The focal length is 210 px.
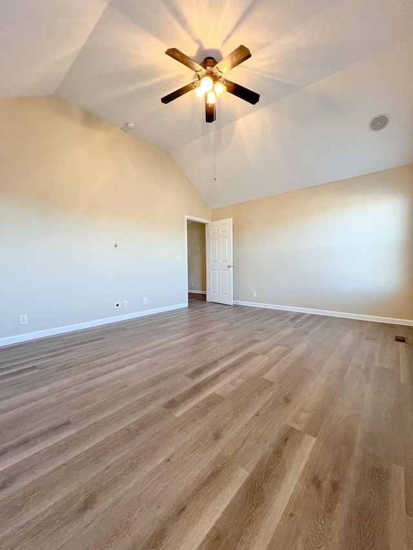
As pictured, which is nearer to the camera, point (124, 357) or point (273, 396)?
point (273, 396)

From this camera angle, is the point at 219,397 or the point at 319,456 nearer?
the point at 319,456

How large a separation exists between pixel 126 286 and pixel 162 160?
2788mm

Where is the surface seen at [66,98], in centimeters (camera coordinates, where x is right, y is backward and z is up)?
(-203, -309, 256)

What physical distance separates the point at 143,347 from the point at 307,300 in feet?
11.0

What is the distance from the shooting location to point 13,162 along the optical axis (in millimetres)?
2764

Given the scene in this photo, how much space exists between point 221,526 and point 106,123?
15.8 ft

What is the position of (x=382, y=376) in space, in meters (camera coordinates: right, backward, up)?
(1.57, -1.88, -0.90)

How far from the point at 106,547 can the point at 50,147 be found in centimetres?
408

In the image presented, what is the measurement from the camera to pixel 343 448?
3.81ft

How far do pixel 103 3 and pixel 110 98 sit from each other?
1.26 metres

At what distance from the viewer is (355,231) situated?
12.5ft

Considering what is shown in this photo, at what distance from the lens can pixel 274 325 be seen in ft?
11.4

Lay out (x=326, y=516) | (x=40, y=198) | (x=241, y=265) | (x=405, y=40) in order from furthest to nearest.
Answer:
(x=241, y=265) → (x=40, y=198) → (x=405, y=40) → (x=326, y=516)

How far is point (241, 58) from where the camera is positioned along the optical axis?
2.02 m

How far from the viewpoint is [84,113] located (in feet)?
10.9

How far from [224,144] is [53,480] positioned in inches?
188

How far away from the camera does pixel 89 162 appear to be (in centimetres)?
344

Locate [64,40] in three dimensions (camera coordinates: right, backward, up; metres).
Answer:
(-1.42, -2.12, 2.34)

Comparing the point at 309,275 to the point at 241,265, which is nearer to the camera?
the point at 309,275

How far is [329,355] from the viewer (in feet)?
7.59

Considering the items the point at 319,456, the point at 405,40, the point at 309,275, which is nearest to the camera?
the point at 319,456

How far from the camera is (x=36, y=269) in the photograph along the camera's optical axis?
2961mm
